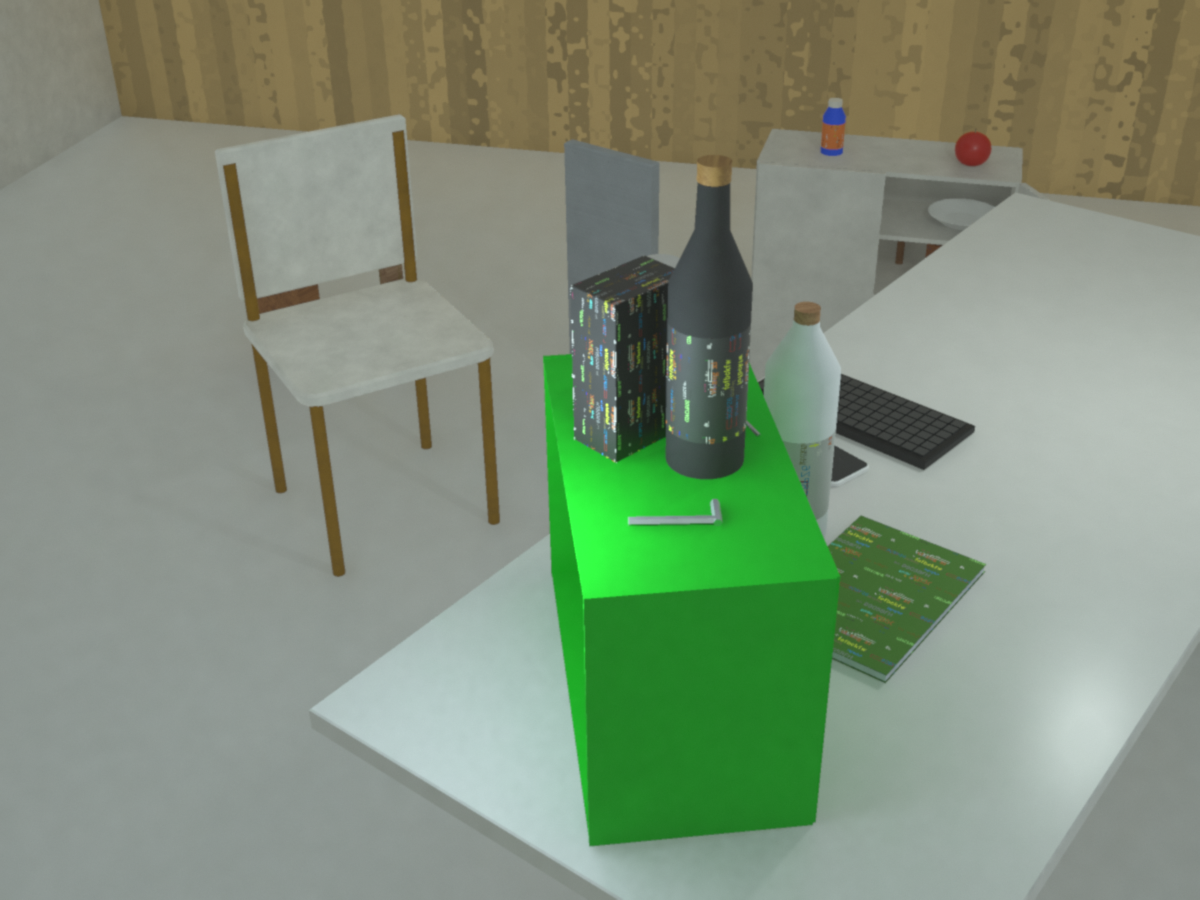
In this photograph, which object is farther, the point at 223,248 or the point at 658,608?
the point at 223,248

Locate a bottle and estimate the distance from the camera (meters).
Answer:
(708,337), 1.247 meters

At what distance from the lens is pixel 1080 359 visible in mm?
2134

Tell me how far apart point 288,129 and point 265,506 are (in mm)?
2648

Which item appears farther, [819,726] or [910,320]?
[910,320]

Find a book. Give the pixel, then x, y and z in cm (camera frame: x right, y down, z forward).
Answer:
[892,594], at (34.1, 16.8, 163.6)

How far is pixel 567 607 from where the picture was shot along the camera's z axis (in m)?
1.633

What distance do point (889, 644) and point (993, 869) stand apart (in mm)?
311

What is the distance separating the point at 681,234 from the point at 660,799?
3470 mm

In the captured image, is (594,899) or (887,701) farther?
(887,701)

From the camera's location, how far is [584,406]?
1.356 meters

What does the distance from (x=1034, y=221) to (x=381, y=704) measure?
164.3 centimetres

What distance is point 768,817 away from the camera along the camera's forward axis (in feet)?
4.404

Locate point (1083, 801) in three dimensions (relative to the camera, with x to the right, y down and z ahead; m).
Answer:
(0.474, 0.345, 1.377)

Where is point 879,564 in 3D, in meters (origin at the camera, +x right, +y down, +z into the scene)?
(0.336, 0.137, 1.686)

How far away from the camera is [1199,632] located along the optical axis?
1.597 meters

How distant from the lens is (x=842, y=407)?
198.9 centimetres

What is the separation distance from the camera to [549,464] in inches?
63.26

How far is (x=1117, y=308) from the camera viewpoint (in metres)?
2.278
